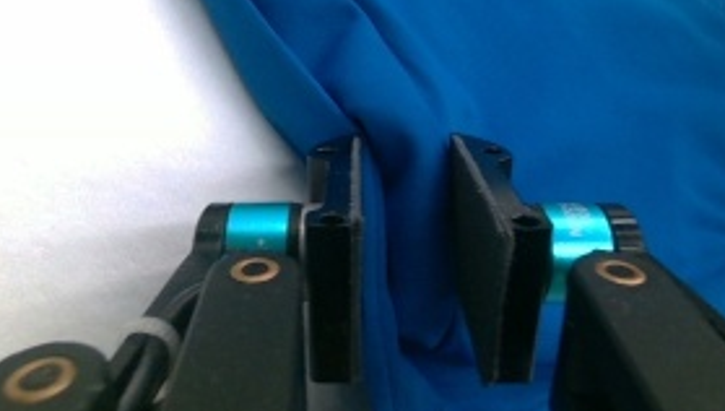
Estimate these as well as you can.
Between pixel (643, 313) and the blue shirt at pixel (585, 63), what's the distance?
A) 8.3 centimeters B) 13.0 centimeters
B)
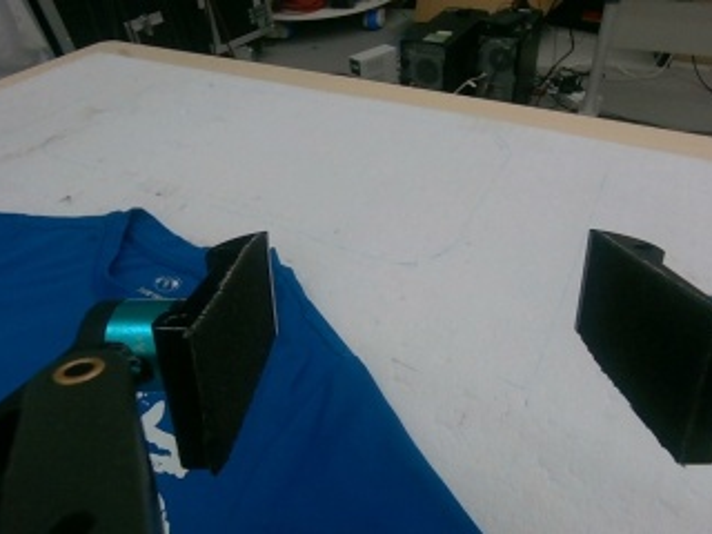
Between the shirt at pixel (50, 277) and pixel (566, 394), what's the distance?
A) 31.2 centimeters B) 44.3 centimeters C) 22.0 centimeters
A)
